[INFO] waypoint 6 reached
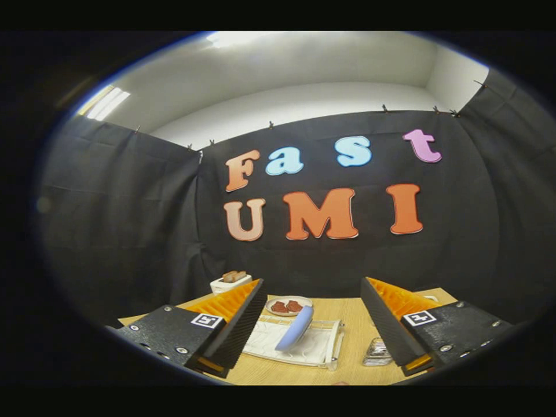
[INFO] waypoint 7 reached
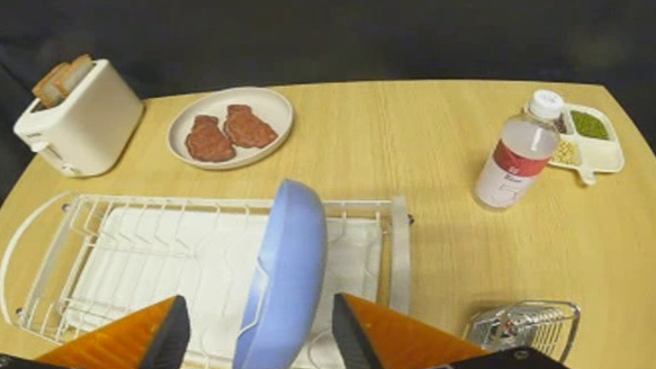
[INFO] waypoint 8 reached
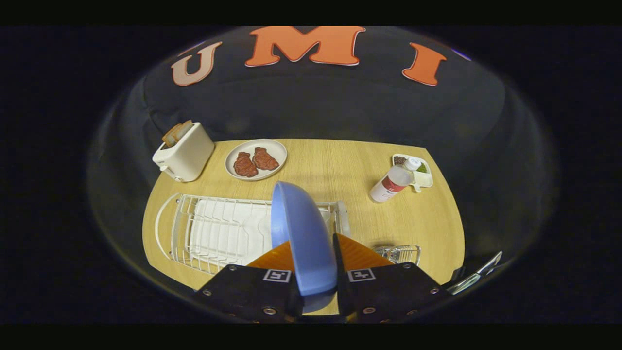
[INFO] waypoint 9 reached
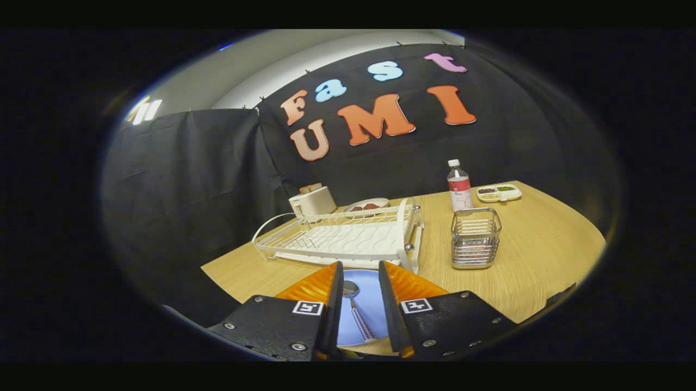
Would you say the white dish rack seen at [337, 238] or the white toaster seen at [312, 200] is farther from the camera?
the white toaster
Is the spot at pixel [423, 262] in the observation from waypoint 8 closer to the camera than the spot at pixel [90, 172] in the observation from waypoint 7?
yes
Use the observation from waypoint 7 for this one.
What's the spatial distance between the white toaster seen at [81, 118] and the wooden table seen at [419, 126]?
464mm
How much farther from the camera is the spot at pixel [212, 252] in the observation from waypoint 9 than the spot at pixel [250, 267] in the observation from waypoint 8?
677mm
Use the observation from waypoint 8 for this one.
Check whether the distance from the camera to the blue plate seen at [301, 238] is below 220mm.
yes
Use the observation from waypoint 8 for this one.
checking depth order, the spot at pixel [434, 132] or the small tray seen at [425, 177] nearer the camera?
the small tray seen at [425, 177]
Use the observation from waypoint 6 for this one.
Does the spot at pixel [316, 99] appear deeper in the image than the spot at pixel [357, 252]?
yes
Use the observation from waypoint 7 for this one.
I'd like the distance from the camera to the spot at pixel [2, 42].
529mm
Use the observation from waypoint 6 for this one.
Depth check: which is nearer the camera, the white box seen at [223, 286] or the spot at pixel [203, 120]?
the white box seen at [223, 286]
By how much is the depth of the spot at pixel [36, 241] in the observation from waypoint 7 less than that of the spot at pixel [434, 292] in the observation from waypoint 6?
82mm
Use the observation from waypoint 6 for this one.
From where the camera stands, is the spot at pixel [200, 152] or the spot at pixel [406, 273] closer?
the spot at pixel [406, 273]
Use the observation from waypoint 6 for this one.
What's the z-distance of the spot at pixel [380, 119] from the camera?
803mm
